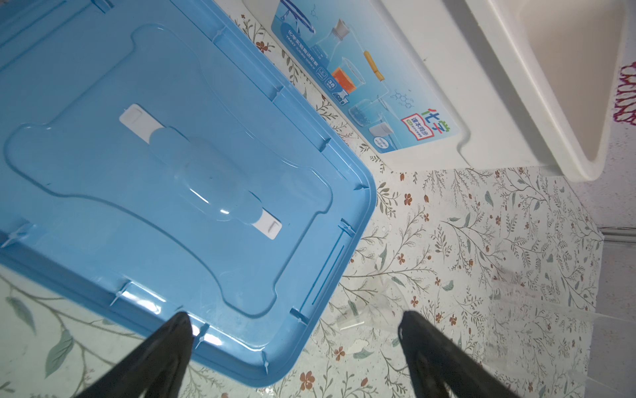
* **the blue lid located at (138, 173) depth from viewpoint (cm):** 18.6
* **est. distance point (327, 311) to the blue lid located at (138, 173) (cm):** 23.1
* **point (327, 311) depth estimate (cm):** 25.9
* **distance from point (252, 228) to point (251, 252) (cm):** 2.2
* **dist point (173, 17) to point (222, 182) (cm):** 14.7
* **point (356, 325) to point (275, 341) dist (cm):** 10.7
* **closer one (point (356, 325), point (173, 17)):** point (173, 17)
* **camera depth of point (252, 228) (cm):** 22.2
